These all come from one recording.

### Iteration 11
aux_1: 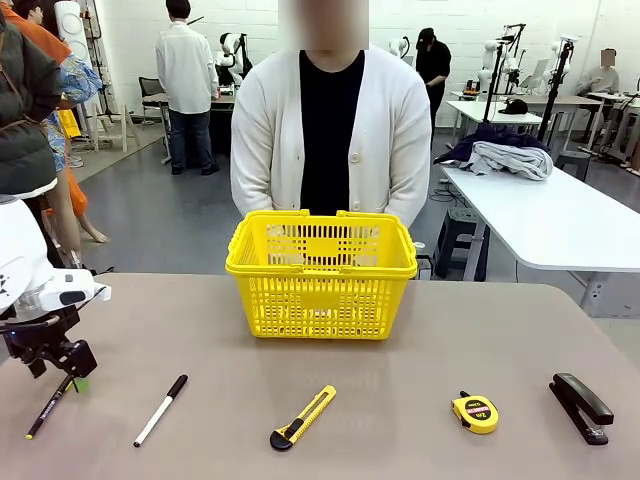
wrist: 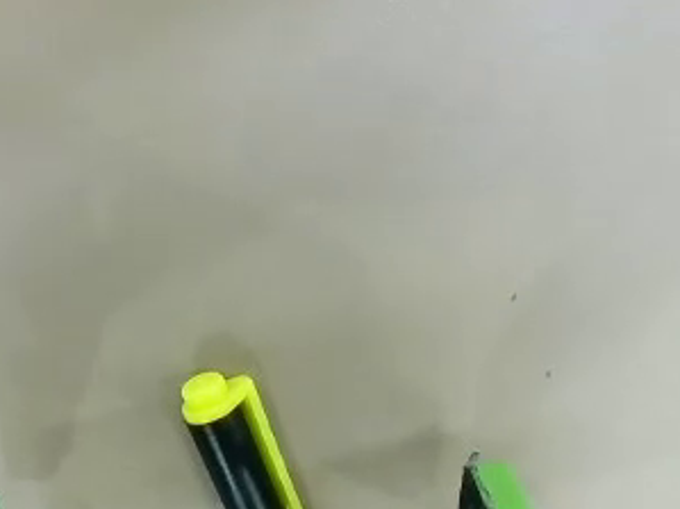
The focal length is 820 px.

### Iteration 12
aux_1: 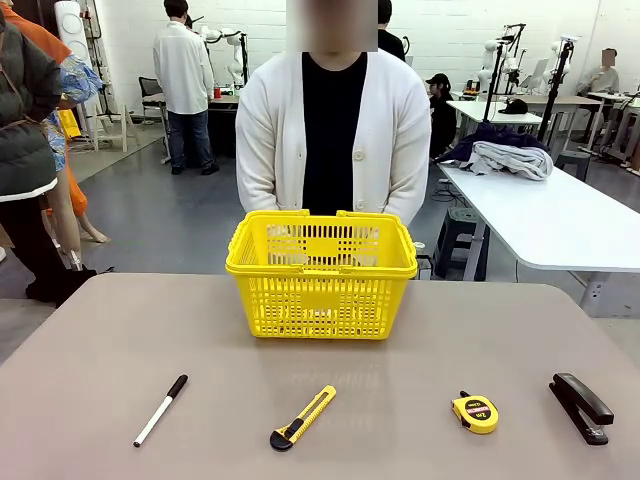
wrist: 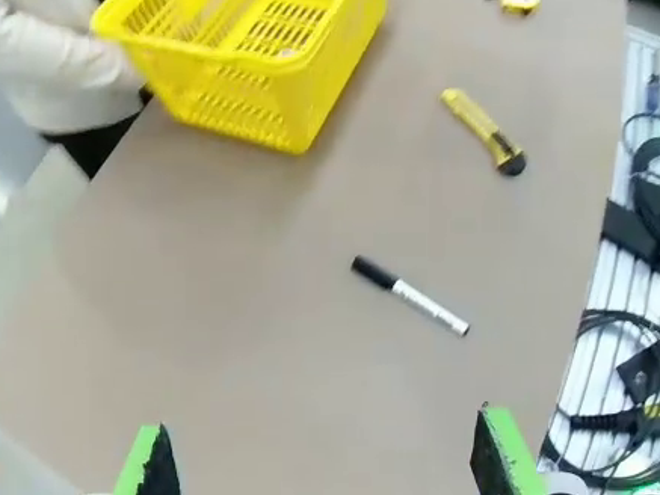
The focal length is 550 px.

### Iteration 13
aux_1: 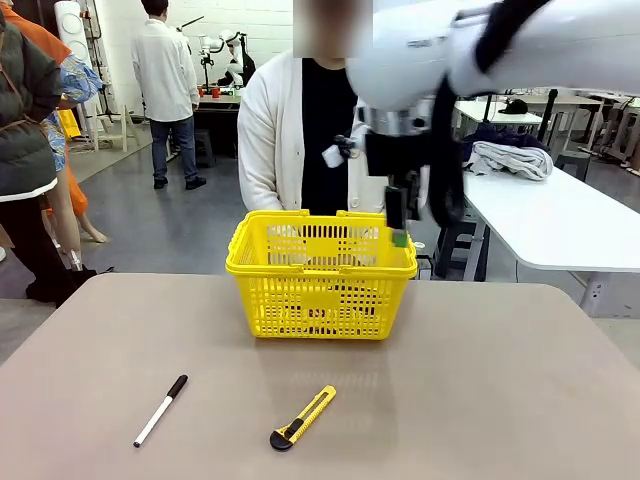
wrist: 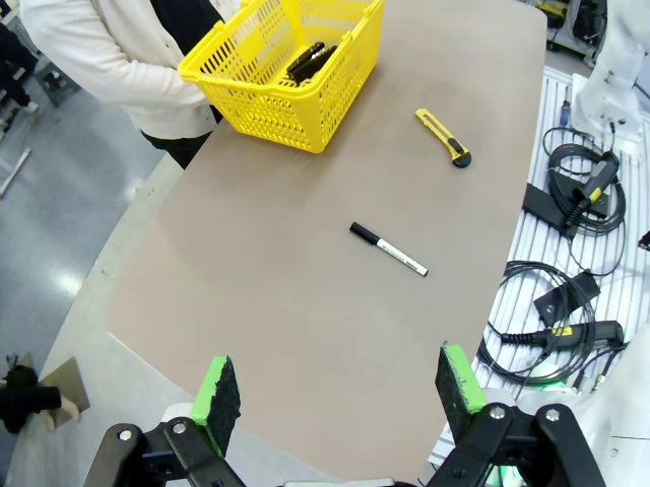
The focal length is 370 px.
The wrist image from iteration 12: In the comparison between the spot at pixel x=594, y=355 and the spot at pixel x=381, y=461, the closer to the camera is the spot at pixel x=381, y=461.
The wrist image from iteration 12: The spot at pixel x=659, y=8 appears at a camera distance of 201.8 cm.
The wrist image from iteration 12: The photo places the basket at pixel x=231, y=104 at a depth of 56.5 cm.
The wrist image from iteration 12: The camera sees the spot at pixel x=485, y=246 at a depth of 57.2 cm.
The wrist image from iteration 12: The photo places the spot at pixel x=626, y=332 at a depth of 65.8 cm.
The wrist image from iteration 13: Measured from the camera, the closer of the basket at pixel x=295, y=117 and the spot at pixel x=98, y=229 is the basket at pixel x=295, y=117.
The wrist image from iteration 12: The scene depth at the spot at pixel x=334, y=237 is 59.0 cm.
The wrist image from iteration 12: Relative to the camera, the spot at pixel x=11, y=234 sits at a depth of 169.0 cm.
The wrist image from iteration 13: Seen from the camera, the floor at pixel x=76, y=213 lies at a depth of 190.1 cm.
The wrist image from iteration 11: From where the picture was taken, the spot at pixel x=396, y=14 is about 13.2 cm away.
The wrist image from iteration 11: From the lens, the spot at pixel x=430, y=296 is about 14.9 cm away.
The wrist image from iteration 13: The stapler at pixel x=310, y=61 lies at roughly 69.9 cm from the camera.
